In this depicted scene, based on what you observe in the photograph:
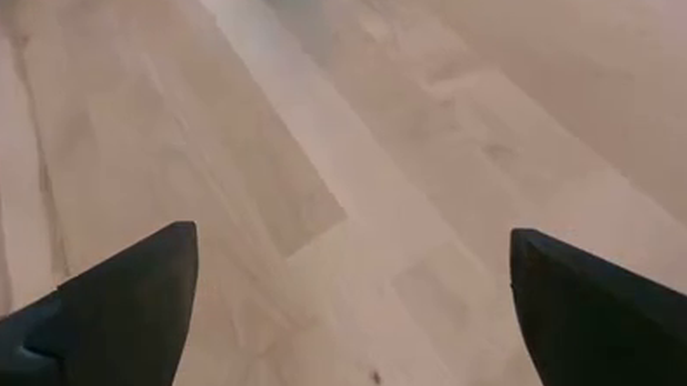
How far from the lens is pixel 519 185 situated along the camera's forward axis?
0.339m

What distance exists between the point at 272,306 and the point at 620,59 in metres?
0.267

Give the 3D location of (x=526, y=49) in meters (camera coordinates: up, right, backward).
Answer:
(0.099, 0.124, -0.386)

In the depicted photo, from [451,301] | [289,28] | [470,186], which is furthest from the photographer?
[289,28]

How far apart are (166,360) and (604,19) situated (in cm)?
38.4

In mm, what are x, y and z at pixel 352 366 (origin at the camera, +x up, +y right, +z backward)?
(-93, 4, -312)

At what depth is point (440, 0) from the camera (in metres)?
0.431

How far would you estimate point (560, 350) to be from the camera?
0.305 ft

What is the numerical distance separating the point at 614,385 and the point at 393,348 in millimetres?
238

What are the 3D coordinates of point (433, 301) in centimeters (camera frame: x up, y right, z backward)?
(-5.9, 4.9, -31.8)

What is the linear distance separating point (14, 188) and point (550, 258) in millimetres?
479

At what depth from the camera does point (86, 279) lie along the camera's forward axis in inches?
3.01

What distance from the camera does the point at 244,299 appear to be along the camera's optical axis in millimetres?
348

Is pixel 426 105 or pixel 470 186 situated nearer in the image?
pixel 470 186

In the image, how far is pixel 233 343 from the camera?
336 mm

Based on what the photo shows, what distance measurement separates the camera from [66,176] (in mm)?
447

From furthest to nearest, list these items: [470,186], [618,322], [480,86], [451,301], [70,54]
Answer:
1. [70,54]
2. [480,86]
3. [470,186]
4. [451,301]
5. [618,322]

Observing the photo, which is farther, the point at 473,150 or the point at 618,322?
the point at 473,150

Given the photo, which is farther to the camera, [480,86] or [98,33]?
[98,33]

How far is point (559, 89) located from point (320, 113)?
160mm

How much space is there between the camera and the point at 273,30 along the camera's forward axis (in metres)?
0.468

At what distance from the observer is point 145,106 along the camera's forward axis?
46.4 centimetres

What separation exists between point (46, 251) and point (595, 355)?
418mm
